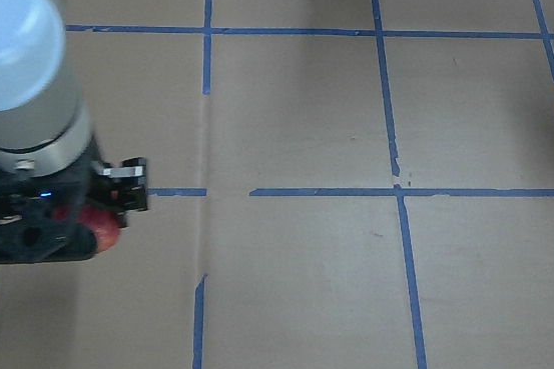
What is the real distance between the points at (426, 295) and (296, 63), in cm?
34.0
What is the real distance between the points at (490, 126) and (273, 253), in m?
0.334
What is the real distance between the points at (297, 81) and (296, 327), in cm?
32.1
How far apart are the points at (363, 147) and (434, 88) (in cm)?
13.6
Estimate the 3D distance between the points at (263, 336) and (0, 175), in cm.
38.3
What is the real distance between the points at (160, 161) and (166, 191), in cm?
4.0
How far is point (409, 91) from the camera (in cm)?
93.9
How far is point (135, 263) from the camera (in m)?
0.806
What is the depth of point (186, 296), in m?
0.792
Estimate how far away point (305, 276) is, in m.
0.807
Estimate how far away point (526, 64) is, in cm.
96.9
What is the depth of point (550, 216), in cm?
85.9
